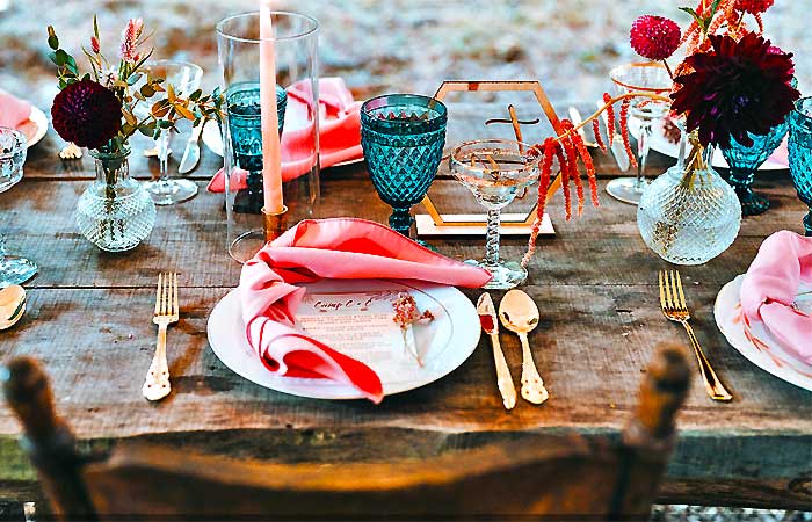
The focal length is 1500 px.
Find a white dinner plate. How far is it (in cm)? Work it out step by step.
Location: (391, 370)
Opposite edges: (212, 349), (479, 331)
Size in pixels = sqrt((479 - 212)**2 + (349 - 331)**2) = 268 px
Physical size ~ 26.3 cm
Depth = focal length * physical size / size in pixels = 1500 * 26.3 / 268 = 147.2 cm
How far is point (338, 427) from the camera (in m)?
1.380
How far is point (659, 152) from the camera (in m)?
1.955
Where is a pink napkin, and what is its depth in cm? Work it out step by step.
Location: (330, 262)
Opposite edges: (246, 330), (427, 248)
Size in pixels = sqrt((427 - 246)**2 + (330 - 248)**2) = 199 px
Physical size ~ 20.7 cm
Depth = focal length * physical size / size in pixels = 1500 * 20.7 / 199 = 156.0 cm
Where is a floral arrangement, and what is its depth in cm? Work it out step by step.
Location: (117, 94)
Opposite edges: (59, 85), (219, 110)
Size in pixels = sqrt((219 - 59)**2 + (110 - 85)**2) = 162 px
Physical size ~ 17.4 cm
Depth = focal length * physical size / size in pixels = 1500 * 17.4 / 162 = 161.1 cm
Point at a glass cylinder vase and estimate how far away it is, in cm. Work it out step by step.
Location: (249, 128)
Opposite edges: (249, 258), (275, 12)
Size in pixels = sqrt((275 - 249)**2 + (258 - 12)**2) = 247 px
Physical size ~ 28.4 cm
Depth = focal length * physical size / size in pixels = 1500 * 28.4 / 247 = 172.5 cm
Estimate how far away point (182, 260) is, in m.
1.665
